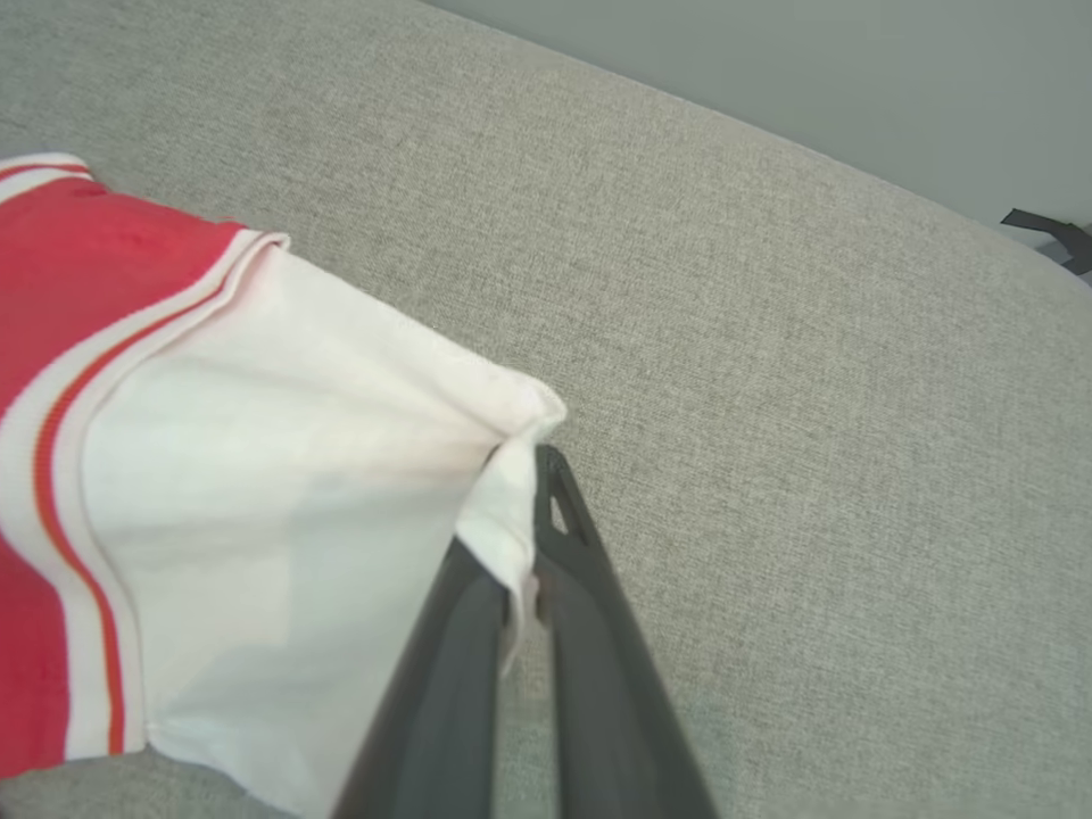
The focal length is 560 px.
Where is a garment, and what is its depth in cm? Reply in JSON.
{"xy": [134, 445], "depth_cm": 13.8}
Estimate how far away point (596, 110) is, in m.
0.22
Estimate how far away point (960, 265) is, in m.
0.23
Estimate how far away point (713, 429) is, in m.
0.18
